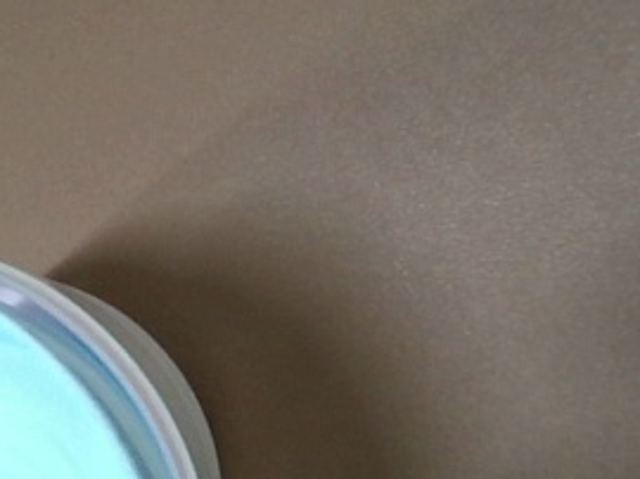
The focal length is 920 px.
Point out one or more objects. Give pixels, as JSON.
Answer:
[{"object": "white bowl", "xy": [171, 401]}]

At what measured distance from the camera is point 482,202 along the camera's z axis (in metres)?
0.189

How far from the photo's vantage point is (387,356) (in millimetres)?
198

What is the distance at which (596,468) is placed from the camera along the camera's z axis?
181 millimetres

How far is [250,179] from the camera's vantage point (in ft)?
0.692

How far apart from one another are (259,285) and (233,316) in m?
0.010

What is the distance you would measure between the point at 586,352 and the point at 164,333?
9.8 cm

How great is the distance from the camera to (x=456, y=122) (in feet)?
0.627

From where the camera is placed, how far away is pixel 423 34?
19.4cm

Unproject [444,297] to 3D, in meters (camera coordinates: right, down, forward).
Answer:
(0.025, 0.012, 0.192)

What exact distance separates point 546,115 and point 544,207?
18 mm

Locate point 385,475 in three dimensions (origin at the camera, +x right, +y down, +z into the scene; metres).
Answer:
(0.014, 0.051, 0.198)

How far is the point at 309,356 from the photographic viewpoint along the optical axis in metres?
0.205

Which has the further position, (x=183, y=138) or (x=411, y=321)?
(x=183, y=138)

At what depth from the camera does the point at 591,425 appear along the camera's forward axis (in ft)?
0.593

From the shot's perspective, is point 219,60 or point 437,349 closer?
point 437,349

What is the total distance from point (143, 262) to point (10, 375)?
0.157ft
